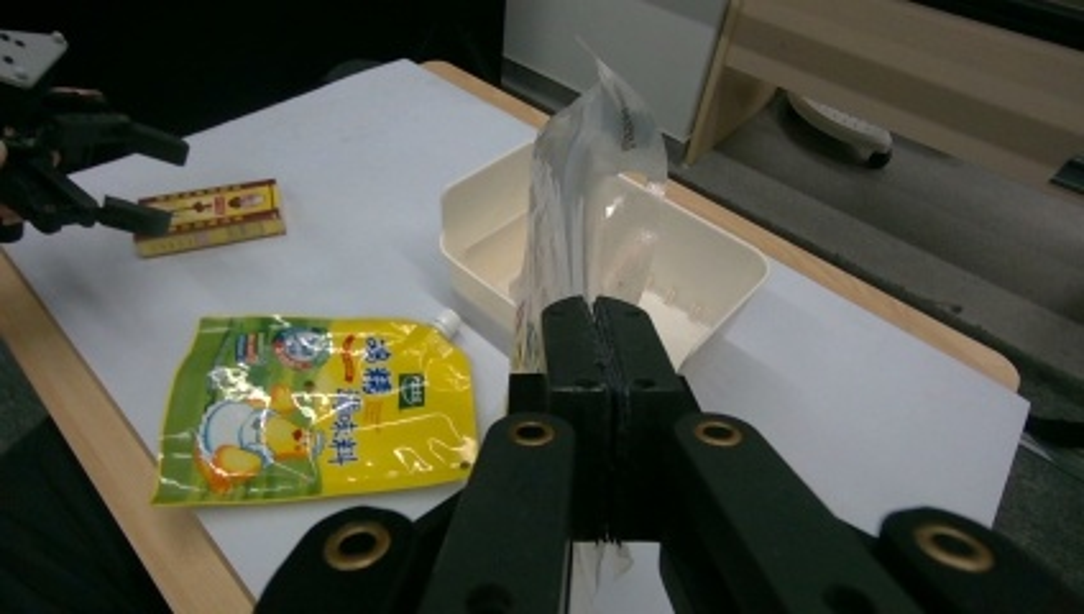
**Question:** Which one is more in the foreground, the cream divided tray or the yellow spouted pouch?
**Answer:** the yellow spouted pouch

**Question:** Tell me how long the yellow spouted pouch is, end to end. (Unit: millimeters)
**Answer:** 200 millimetres

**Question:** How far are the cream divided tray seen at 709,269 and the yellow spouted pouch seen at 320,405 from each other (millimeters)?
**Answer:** 312 millimetres

